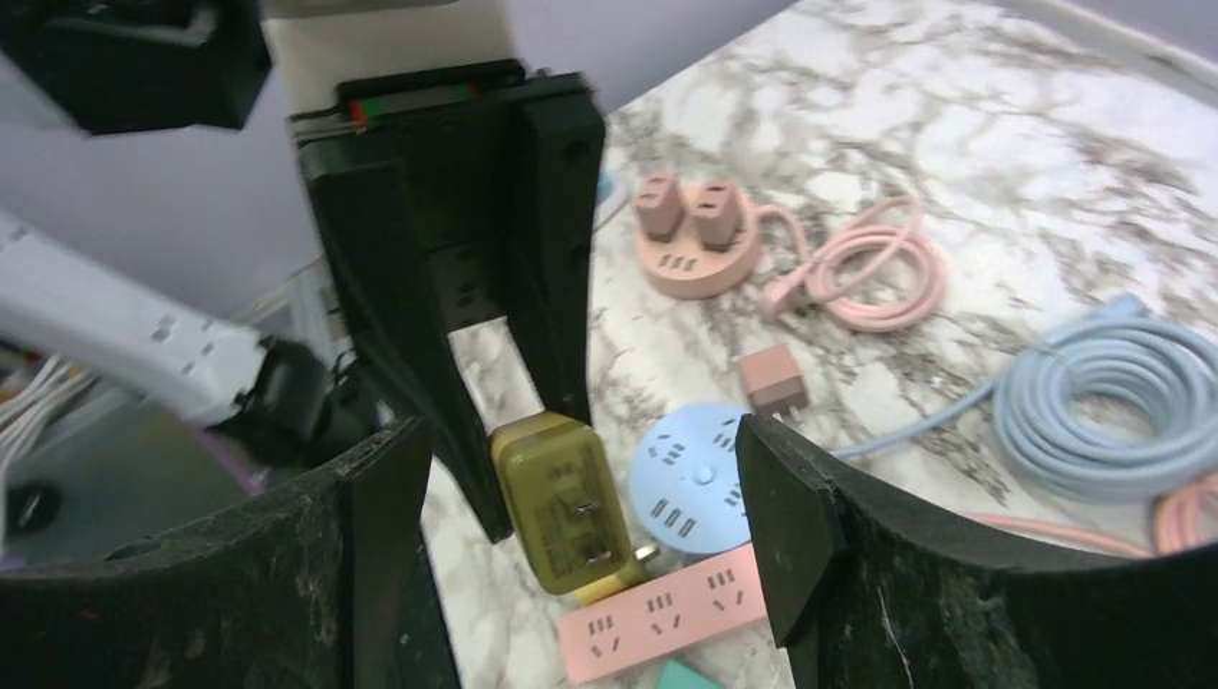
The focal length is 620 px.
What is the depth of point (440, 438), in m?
0.182
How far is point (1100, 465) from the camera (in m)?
0.339
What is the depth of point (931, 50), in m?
0.598
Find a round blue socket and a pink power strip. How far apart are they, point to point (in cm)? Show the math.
Round blue socket: pixel (687, 501), depth ≈ 42.2 cm
Pink power strip: pixel (695, 603), depth ≈ 38.8 cm
Offset across the image ≈ 5.6 cm
Depth offset = 42.2 - 38.8 = 3.4 cm
Straight-line distance = sqrt(offset across the image^2 + depth offset^2) = sqrt(5.6^2 + 3.4^2) = 6.6 cm
